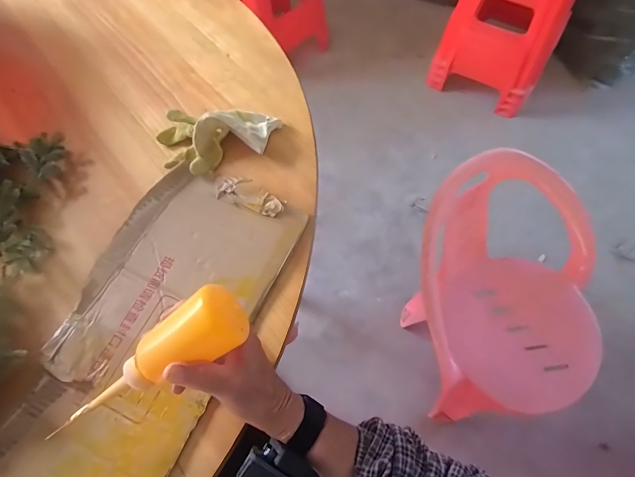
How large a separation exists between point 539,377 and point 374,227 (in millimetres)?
628

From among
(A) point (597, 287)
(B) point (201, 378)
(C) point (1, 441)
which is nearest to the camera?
(B) point (201, 378)

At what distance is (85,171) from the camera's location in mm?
501

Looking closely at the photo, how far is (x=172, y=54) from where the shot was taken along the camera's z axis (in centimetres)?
58.9

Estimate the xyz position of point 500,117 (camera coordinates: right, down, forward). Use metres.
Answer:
(0.676, -0.445, 1.381)

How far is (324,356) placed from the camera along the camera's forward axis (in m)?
1.102

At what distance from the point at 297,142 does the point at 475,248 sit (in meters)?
0.557

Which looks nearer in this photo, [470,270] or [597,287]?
[470,270]

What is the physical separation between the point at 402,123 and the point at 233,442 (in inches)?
51.69

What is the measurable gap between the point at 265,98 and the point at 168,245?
0.856ft

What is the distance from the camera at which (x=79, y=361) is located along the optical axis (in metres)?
0.389

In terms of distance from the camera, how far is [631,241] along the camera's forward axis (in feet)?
3.928

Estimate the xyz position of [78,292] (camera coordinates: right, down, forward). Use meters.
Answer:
(-0.264, 0.060, 0.413)

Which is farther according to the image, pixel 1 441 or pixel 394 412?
pixel 394 412

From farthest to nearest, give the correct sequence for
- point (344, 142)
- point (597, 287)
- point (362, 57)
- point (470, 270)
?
point (362, 57), point (344, 142), point (597, 287), point (470, 270)

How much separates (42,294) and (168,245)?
0.149 metres

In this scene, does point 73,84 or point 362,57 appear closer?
point 73,84

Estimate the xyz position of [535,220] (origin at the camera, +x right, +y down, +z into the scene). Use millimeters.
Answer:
(699, -59, 1198)

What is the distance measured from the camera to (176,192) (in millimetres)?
473

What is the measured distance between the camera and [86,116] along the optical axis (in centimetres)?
54.9

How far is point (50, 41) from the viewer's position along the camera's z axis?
23.95 inches

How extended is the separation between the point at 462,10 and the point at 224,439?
55.72 inches

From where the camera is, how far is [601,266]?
1.110m
